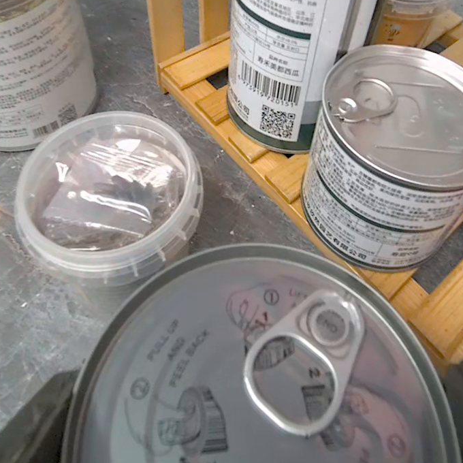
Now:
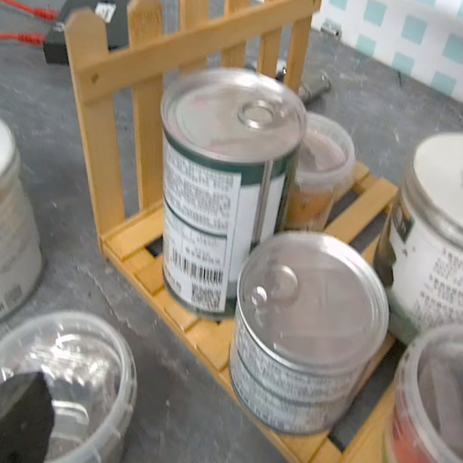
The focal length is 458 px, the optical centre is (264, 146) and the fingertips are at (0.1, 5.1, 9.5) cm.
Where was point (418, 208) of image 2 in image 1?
out of view
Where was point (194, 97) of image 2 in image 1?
out of view
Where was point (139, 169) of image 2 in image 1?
out of view
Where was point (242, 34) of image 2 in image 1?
out of view
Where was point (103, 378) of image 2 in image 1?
[166, 182]
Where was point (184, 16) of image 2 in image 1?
out of view
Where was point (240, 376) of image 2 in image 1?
[317, 201]
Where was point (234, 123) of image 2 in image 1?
out of view
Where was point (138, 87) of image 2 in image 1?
out of view
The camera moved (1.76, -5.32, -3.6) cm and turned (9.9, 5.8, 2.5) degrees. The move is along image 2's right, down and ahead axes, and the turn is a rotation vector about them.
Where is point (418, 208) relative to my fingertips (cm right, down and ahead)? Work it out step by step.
In image 1: out of view, so can't triangulate
Estimated depth ≈ 24.6 cm
Right of the camera ≈ 8.3 cm
Down from the camera ≈ 3.1 cm
Offset = (right, down, depth) - fingertips = (8.3, 3.1, 24.6) - (0.1, 5.1, 9.5) = (8.2, -2.0, 15.1) cm
Would closing now pinch that exact spot? no
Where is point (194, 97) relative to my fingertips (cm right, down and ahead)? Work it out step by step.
In image 1: out of view, so can't triangulate
Estimated depth ≈ 24.1 cm
Right of the camera ≈ -3.7 cm
Down from the camera ≈ -2.4 cm
Offset = (right, down, depth) - fingertips = (-3.7, -2.4, 24.1) - (0.1, 5.1, 9.5) = (-3.8, -7.5, 14.6) cm
Would closing now pinch that exact spot? no
